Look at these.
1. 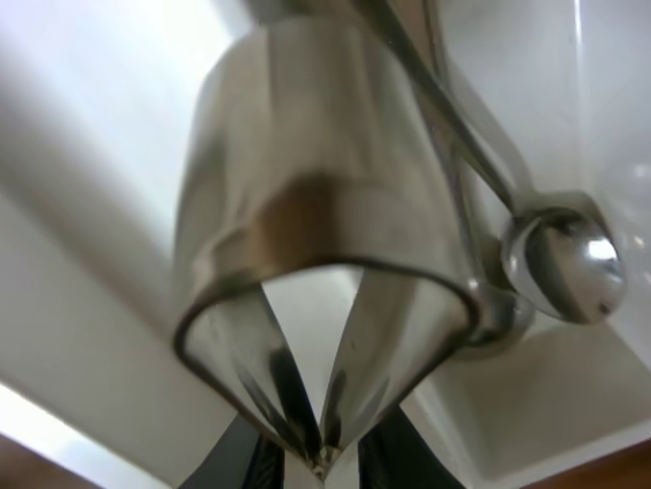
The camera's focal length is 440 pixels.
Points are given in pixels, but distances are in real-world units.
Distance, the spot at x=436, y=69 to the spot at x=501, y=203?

2.3 inches.

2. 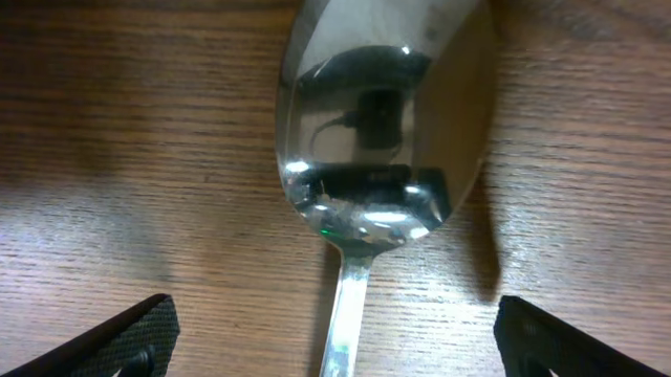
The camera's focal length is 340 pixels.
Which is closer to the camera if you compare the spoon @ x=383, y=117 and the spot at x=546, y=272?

The spoon @ x=383, y=117.

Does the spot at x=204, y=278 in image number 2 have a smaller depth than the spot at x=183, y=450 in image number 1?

Yes.

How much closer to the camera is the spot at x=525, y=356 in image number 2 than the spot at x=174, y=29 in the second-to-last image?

1.3 inches.

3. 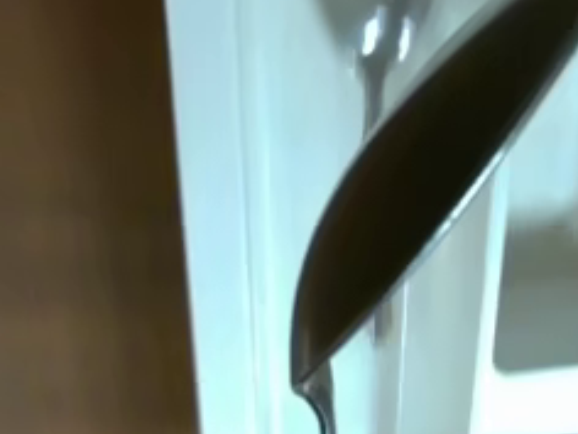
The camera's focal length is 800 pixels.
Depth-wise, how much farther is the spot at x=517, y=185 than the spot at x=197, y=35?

3.0 inches.

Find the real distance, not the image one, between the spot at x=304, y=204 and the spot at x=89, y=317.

3.4 inches.

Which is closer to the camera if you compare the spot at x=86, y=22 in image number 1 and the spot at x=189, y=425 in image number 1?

The spot at x=86, y=22 in image number 1.

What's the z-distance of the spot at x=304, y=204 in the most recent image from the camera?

10.9 inches.

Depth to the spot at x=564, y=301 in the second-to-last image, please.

4.0 inches.

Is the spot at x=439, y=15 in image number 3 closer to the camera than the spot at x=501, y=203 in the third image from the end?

No.

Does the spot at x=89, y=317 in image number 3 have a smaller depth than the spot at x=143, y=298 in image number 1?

No.

